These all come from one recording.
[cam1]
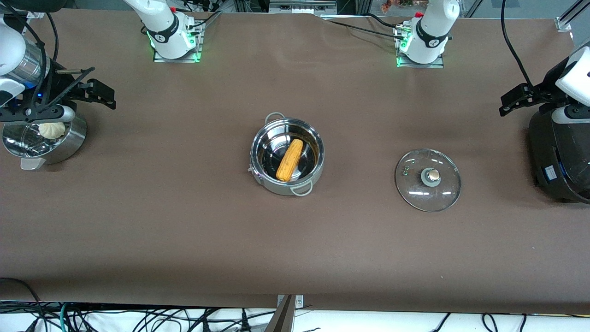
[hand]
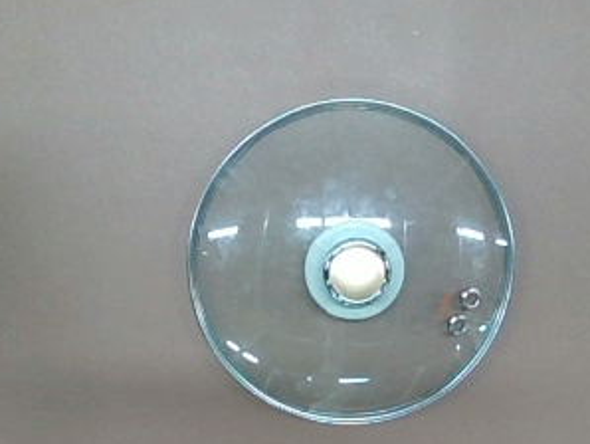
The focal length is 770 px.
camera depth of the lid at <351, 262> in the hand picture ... 517 mm
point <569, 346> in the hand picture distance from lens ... 571 mm
